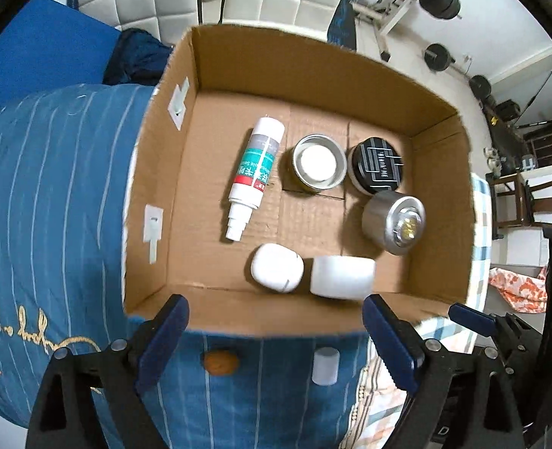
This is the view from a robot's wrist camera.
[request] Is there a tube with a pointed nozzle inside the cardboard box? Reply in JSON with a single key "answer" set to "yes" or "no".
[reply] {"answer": "yes"}
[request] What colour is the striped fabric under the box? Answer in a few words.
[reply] Blue with pale stripes
[request] Quick check: how far is the silver tin at [318, 162] from the silver cylinder at [392, 221]? Answer in a sentence.
[reply] That's roughly 10 cm.
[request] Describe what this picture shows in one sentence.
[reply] An open cardboard box holding a white tube, metal tins and small white items sits on blue striped fabric, with a small brown object and a small white cylinder in front of it and black gripper parts at the bottom of the view.
